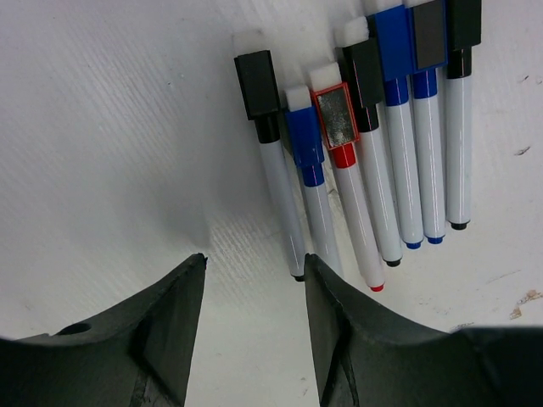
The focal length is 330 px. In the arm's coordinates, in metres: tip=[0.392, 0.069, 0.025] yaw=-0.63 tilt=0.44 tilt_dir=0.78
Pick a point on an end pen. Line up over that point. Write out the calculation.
End pen: at (279, 195)
Where the gripper would land: (257, 244)
Offset right in the picture ≈ 0.010 m
Offset up in the picture ≈ 0.027 m
Picture right, in the arm's axes = (cos(yaw), sin(yaw)) = (cos(-0.63), sin(-0.63)) = (0.808, -0.589)
Picture up, in the arm's axes = (-sin(yaw), cos(yaw)) = (0.589, 0.808)
Move = offset right × picture right + offset up × picture up = 0.010 × (0.808, -0.589) + 0.027 × (0.589, 0.808) = (0.024, 0.016) m
New position = tip + move = (0.392, 0.069) + (0.024, 0.016) = (0.416, 0.085) m
Length of the move = √(0.024² + 0.016²) = 0.029 m
Lined up already (within 0.02 m)? 0.029 ≥ 0.02, so no
